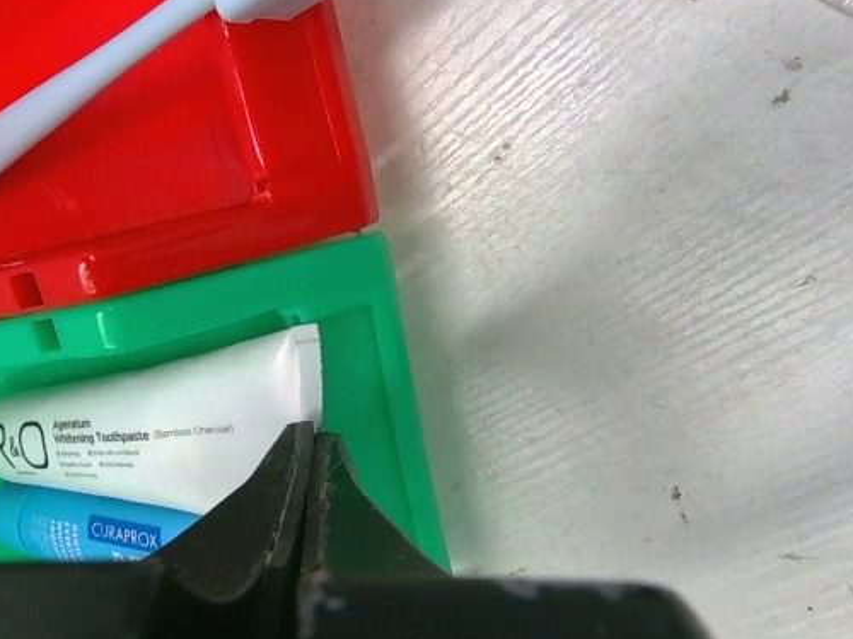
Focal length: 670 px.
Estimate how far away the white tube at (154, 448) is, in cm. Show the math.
Actual size ≈ 3.7 cm
Edge pixels: (135, 372), (169, 508)
Apparent size = √((169 - 135)² + (508 - 372)²) = 140 px
Depth = focal length × actual size / apparent size = 670 × 3.7 / 140 = 17.7 cm
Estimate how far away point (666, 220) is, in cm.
15.6
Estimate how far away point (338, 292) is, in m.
0.150
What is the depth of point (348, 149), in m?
0.146
